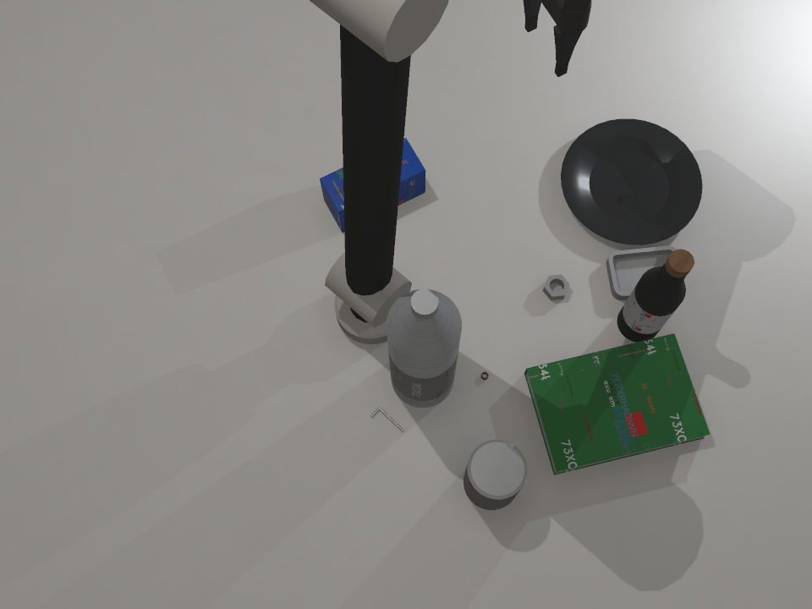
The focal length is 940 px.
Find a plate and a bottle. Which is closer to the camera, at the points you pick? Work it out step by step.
Plate: pixel (631, 182), depth: about 140.5 cm
Bottle: pixel (423, 346), depth: about 106.2 cm
Comparison: 106.2 < 140.5
Closer to the camera: bottle
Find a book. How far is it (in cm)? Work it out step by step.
Location: (615, 403)
Edge pixels: (538, 422), (692, 384)
Apparent size = sqrt((692 - 538)^2 + (422 - 384)^2) = 159 px
True size: about 21.6 cm
Distance from the camera = focal length * true size / apparent size = 940 * 21.6 / 159 = 127.7 cm
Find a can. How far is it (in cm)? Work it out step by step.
Location: (495, 474)
Edge pixels: (468, 461), (520, 488)
Apparent size = sqrt((520 - 468)^2 + (488 - 461)^2) = 59 px
True size: about 7.1 cm
Distance from the camera = focal length * true size / apparent size = 940 * 7.1 / 59 = 113.1 cm
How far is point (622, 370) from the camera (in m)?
1.283
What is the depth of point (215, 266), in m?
1.370
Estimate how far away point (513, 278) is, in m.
1.359
